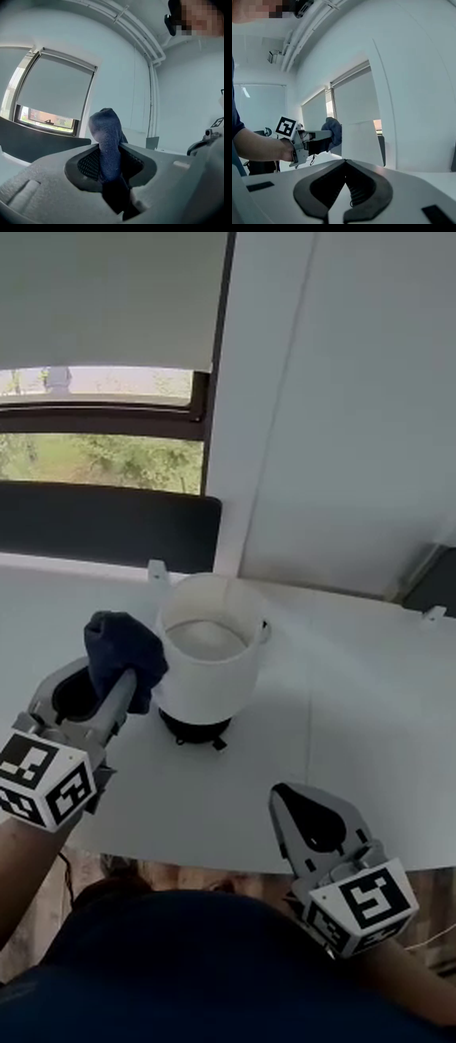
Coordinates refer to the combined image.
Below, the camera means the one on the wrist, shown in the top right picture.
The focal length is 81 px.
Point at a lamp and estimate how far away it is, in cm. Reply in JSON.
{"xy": [362, 143], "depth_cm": 24.6}
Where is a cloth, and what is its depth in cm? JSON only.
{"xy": [334, 131], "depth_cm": 29.7}
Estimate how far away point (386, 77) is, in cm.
52.5
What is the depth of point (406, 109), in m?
0.470
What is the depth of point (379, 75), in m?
0.554
